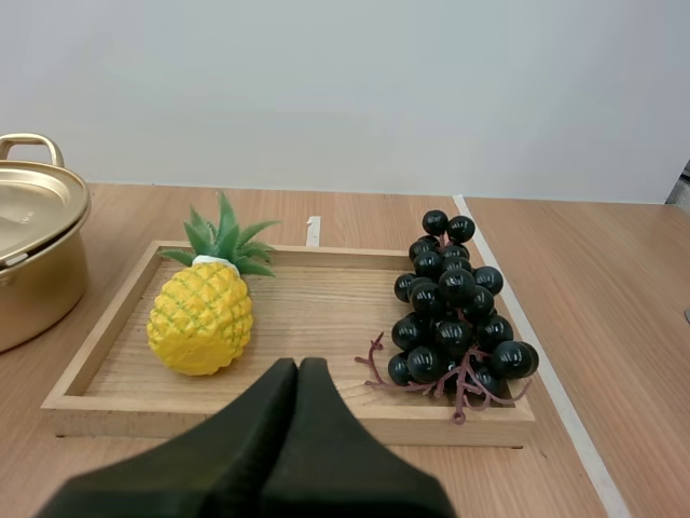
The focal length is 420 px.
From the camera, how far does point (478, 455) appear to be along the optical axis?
0.23 metres

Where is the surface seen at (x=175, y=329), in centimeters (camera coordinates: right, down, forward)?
(-9.1, 3.5, 21.8)

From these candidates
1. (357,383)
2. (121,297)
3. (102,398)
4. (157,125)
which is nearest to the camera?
(102,398)

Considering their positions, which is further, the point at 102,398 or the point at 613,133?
the point at 613,133

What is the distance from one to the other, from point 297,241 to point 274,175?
0.11 meters

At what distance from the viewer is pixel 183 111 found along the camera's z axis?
1.399 ft

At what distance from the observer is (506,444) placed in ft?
0.77

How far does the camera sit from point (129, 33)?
384 millimetres

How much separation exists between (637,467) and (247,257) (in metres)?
0.26

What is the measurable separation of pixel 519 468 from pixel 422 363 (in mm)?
77

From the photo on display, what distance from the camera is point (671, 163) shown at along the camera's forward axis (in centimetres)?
47.1

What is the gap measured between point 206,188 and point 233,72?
130mm

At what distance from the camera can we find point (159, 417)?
8.58 inches

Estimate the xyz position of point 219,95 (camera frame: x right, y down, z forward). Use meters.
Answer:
(-0.129, -0.169, 0.418)

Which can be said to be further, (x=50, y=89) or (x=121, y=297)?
(x=50, y=89)

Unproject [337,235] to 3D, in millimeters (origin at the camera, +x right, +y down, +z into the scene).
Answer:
(-9, -27, 405)

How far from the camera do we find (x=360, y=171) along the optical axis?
467mm

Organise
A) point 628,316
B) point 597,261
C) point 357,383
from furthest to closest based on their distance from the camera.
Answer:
1. point 597,261
2. point 628,316
3. point 357,383

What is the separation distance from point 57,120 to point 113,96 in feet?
0.23

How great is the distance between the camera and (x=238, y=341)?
0.24 metres

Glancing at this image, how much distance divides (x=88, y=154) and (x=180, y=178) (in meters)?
0.10

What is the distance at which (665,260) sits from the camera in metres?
0.40

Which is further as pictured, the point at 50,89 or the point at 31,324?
the point at 50,89
